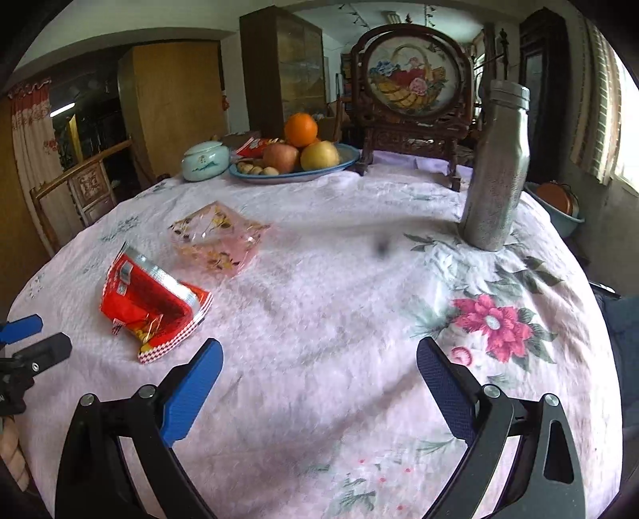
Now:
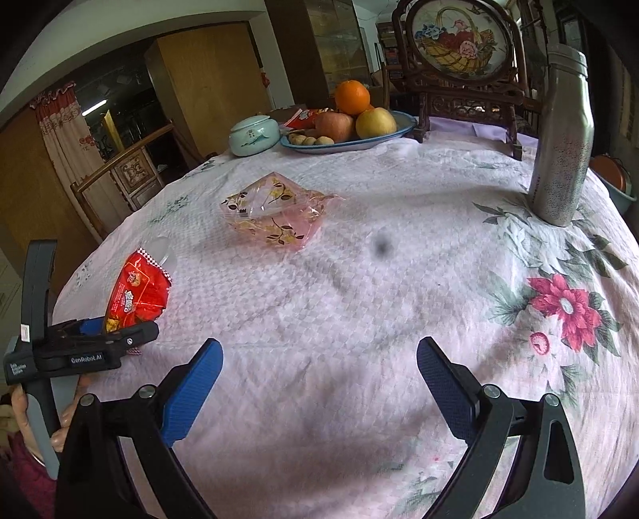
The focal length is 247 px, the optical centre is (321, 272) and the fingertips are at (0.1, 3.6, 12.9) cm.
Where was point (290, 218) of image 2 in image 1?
[228, 245]
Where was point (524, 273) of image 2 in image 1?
[448, 295]
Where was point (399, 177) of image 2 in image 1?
[335, 209]
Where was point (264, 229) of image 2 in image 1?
[204, 255]
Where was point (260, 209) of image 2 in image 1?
[201, 236]
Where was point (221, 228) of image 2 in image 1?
[166, 251]
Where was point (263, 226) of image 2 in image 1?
[204, 251]
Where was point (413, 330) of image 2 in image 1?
[336, 348]
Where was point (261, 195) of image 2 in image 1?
[204, 222]
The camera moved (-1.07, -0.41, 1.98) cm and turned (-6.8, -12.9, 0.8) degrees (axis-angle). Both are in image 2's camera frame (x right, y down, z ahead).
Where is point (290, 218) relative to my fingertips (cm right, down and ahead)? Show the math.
Match in image 1: (228, 245)
Lens distortion: small
With the camera's turn undone = (228, 245) rotated by (6.8, 12.9, -0.8) degrees = (286, 218)
Shift in x = 286 − 290 = -4 px, too small to triangulate
Depth by eye ≈ 20.4 cm
Right of the camera = (x − centre x) × depth / focal length = (290 − 321) × 20.4 / 247 = -2.6 cm
Down from the camera = (y − centre y) × depth / focal length = (218 − 272) × 20.4 / 247 = -4.5 cm
From the fingertips = (right, down, depth) − fingertips = (-2.6, -4.5, 20.4) − (0.1, 3.6, 12.9) = (-2.7, -8.1, 7.5) cm
Between the fingers? no
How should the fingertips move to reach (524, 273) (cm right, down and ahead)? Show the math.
Match in image 1: (448, 295)
Lens distortion: too large to triangulate
Depth by eye ≈ 15.7 cm
Right of the camera ≈ 17.3 cm
Down from the camera ≈ 0.1 cm
From the fingertips = (right, down, depth) − fingertips = (17.3, 0.1, 15.7) − (0.1, 3.6, 12.9) = (17.2, -3.5, 2.8) cm
Between the fingers? no
